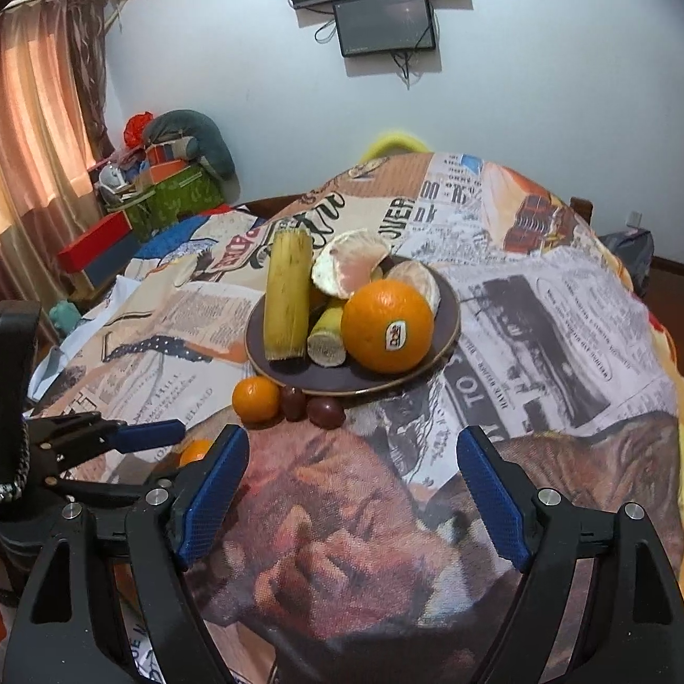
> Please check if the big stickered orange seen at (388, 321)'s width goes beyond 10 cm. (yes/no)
no
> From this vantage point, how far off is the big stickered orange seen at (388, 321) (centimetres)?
The big stickered orange seen at (388, 321) lies at roughly 20.3 cm from the camera.
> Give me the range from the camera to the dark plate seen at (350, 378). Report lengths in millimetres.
In this image, the depth of the dark plate seen at (350, 378) is roughly 244 mm.
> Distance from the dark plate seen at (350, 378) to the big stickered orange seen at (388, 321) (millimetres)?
The estimated distance from the dark plate seen at (350, 378) to the big stickered orange seen at (388, 321) is 61 mm.
